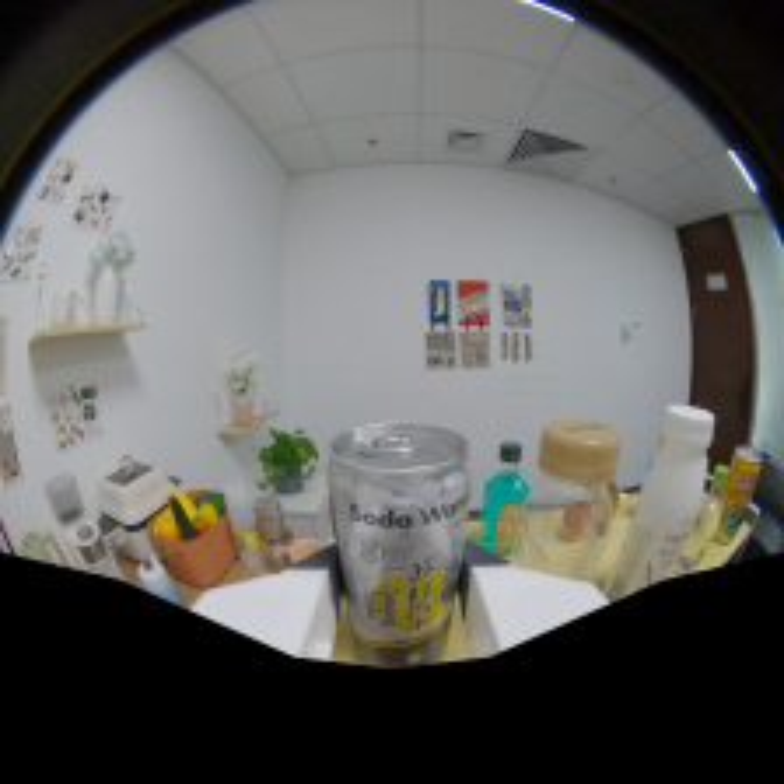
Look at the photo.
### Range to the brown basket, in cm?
About 48.1 cm

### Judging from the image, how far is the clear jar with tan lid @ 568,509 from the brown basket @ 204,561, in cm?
About 67.4 cm

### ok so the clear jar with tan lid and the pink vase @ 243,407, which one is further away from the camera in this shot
The pink vase

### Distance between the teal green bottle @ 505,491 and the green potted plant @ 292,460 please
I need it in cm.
About 118.5 cm

